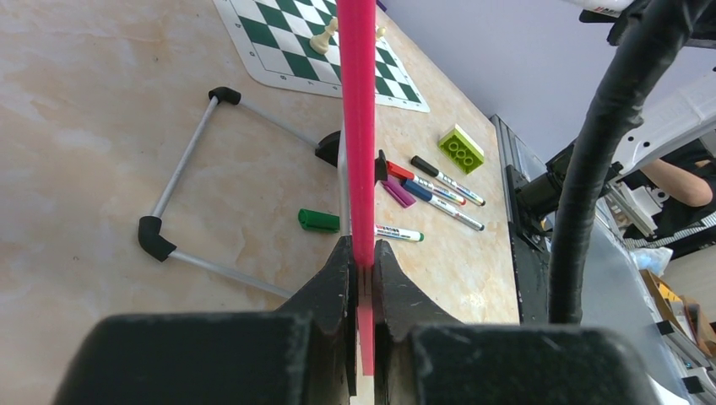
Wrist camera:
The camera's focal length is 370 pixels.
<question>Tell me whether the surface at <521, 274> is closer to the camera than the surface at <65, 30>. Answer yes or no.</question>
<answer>no</answer>
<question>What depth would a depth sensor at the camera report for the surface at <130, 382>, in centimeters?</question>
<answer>3.1</answer>
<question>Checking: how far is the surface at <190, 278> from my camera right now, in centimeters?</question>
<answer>20.2</answer>
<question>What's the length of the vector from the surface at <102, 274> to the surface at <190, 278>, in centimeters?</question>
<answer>4.1</answer>
